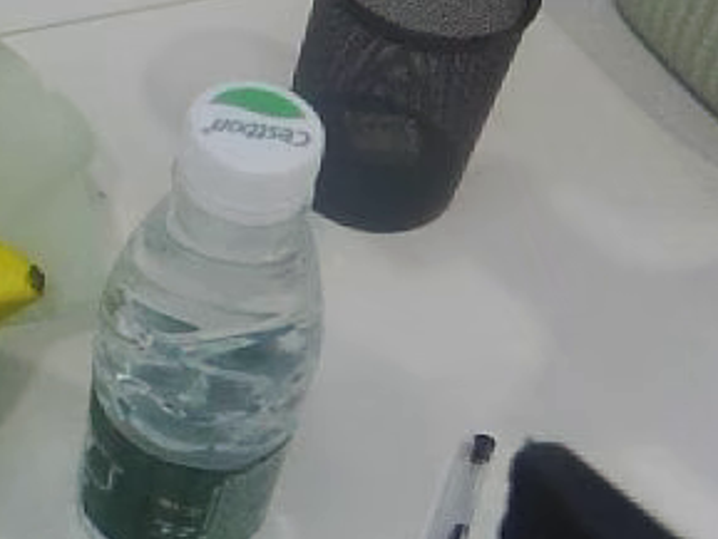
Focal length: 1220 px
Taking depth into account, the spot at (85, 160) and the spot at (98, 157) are 77 mm apart.
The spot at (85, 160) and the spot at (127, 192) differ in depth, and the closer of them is the spot at (85, 160).
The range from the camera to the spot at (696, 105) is 627 mm.
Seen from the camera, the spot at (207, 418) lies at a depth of 309 mm.
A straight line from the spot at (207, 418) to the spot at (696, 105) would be 395 mm long.
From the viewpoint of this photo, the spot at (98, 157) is 504 mm away.
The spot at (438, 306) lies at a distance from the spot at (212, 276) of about 220 mm.
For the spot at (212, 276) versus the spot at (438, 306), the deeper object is the spot at (438, 306).
